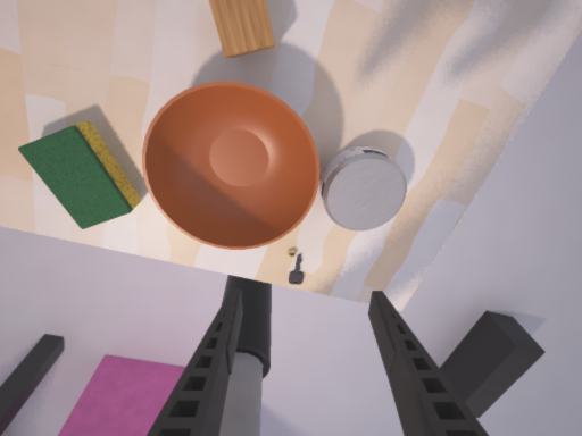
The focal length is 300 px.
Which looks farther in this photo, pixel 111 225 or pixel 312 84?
pixel 111 225

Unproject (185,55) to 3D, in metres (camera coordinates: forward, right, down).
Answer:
(0.265, -0.093, -0.144)

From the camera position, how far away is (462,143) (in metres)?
0.314

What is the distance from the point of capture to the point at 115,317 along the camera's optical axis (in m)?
1.304

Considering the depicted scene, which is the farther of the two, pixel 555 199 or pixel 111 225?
pixel 555 199

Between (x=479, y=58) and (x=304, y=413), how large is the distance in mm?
1909

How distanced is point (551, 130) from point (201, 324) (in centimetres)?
152.9

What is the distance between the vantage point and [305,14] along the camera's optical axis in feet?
0.838

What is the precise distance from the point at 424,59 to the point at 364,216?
0.509 ft

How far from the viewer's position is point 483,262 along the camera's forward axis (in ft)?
4.120

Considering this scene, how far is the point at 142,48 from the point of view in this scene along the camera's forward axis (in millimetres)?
262

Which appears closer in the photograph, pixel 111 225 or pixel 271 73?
pixel 271 73

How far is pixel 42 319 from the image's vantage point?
1.292 metres

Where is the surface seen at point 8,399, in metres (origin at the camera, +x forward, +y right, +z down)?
(1.087, -1.024, 0.657)

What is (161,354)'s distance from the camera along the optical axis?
4.682ft

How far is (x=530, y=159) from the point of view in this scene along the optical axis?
1.051 meters

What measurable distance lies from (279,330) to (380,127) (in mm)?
1256
